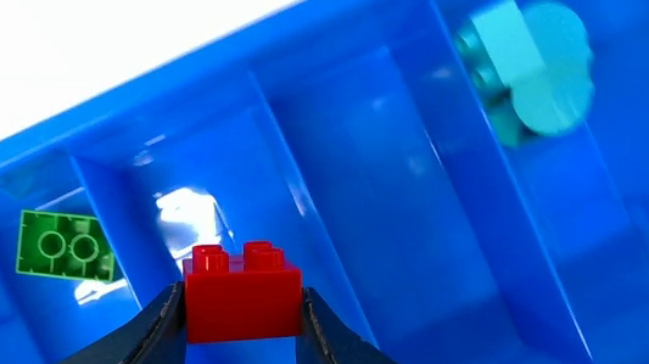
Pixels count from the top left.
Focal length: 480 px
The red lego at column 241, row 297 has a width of 3.1 cm.
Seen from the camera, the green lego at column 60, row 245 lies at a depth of 23.5 cm.
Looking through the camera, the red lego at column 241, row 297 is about 12.7 cm away.
